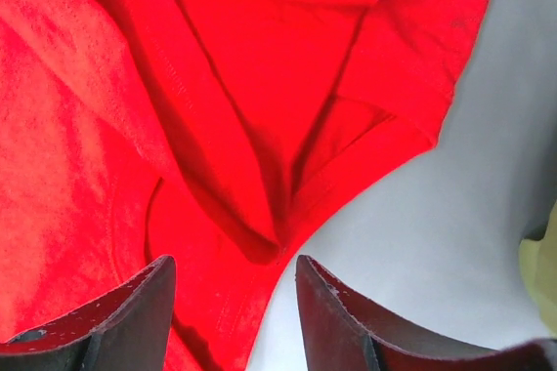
1. How should I move, left or right, to get my gripper in line with the red cloth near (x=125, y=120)?
left
2. How far must I push the gripper forward so the fingertips line up with the red cloth in m? Leave out the unit.
0.058
